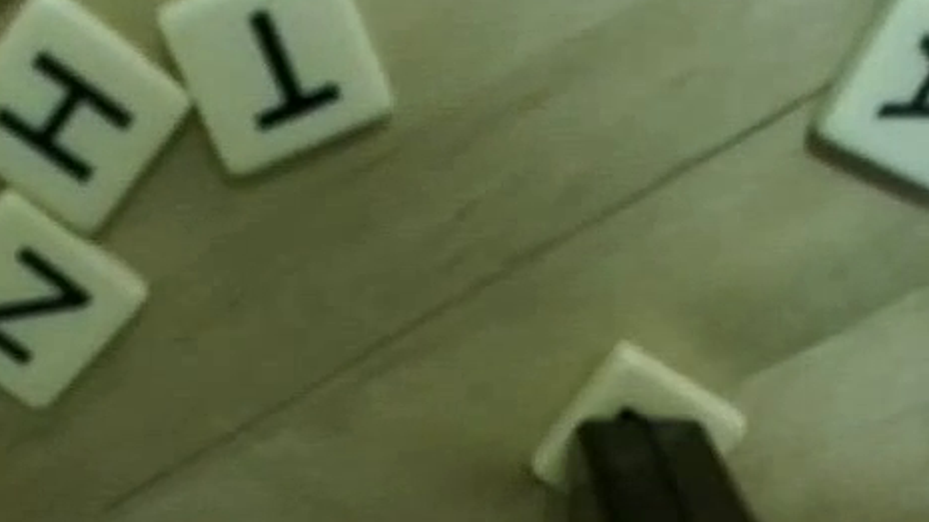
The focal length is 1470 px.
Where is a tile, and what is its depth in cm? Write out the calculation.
Location: (264, 33)
Opposite edges: (192, 97), (362, 23)
Span in pixels = sqrt((362 - 192)^2 + (97 - 23)^2) = 185 px
True span: about 1.9 cm
Distance = focal length * true span / span in pixels = 1470 * 1.9 / 185 = 15.1 cm
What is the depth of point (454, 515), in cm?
17.7
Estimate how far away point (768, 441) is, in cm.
17.6
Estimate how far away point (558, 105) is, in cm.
15.6
